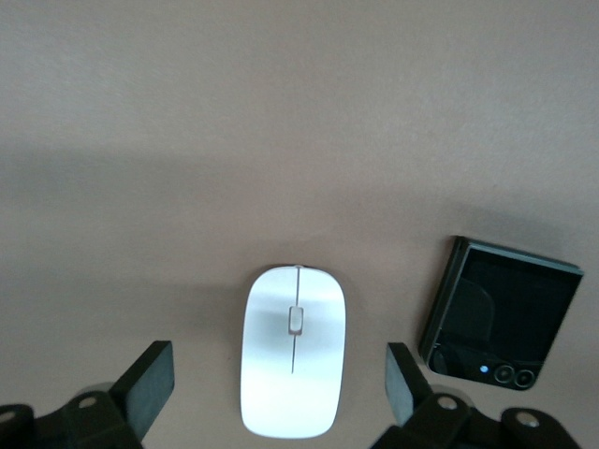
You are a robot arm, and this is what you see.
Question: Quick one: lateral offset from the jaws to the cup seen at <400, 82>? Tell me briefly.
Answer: I can't tell, because I don't see any cup.

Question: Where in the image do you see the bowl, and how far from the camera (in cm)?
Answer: No bowl in view, so I can't say.

